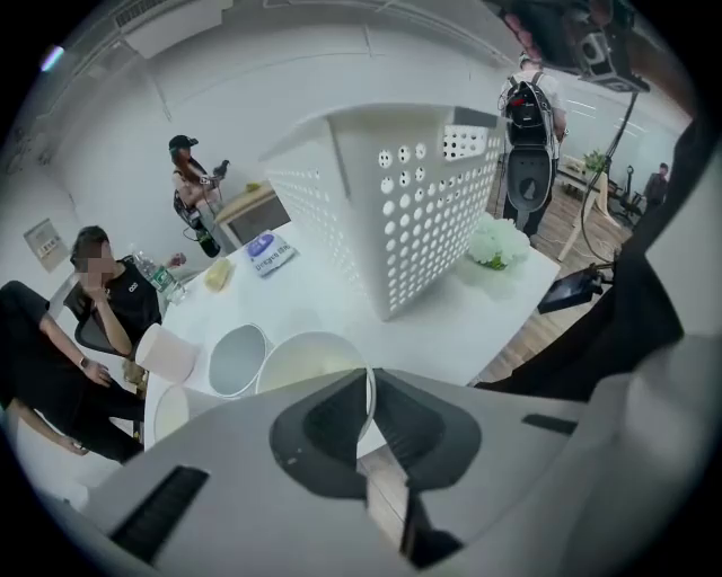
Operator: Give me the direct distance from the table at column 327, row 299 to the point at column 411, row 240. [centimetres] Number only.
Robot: 16.9
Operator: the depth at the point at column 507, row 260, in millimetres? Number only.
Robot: 207
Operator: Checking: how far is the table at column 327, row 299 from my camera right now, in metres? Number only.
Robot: 0.265
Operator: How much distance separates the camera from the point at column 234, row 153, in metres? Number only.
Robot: 1.357
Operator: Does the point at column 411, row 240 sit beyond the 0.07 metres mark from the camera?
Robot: Yes.
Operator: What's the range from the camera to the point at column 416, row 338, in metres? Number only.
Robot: 0.195
